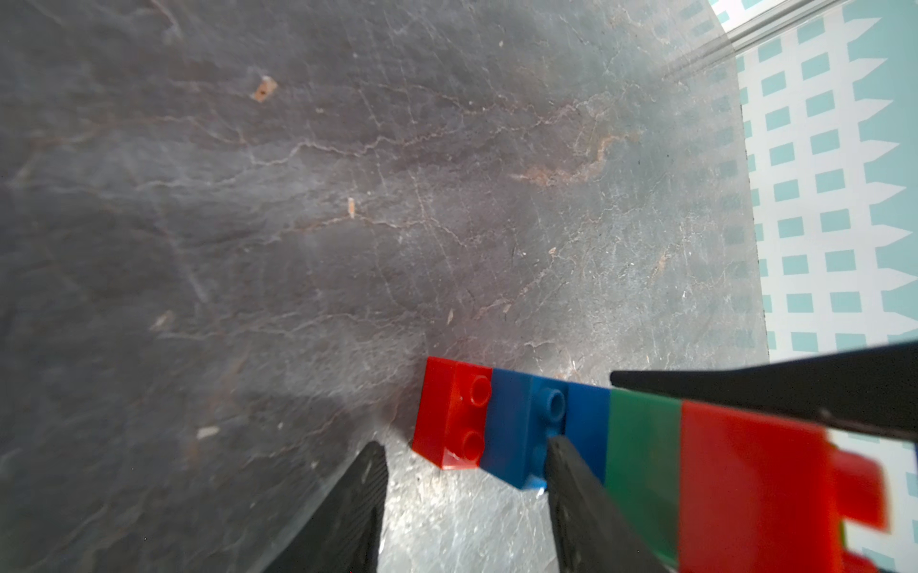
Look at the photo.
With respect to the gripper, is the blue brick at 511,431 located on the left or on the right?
The blue brick at 511,431? right.

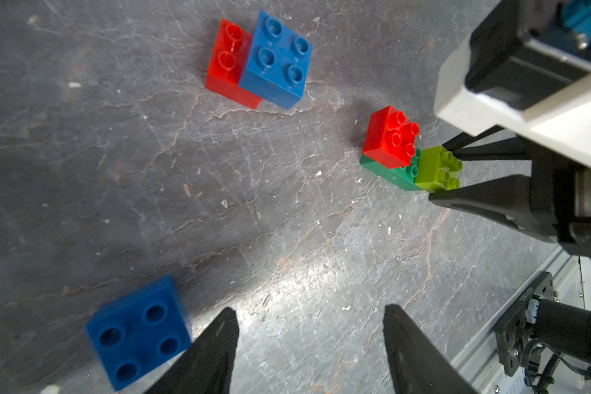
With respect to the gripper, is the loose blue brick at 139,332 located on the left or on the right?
The loose blue brick at 139,332? left.

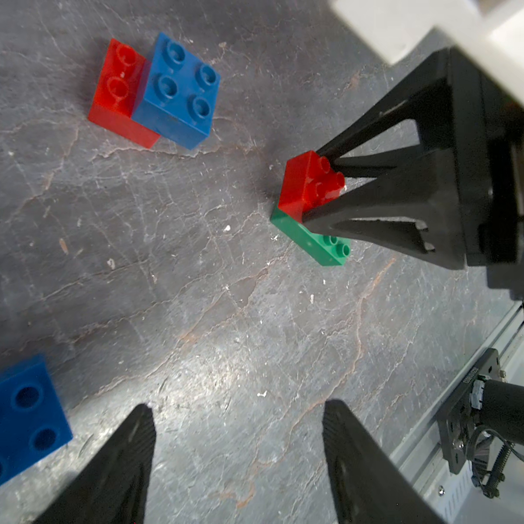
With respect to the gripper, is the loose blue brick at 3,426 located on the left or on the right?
The loose blue brick at 3,426? left.

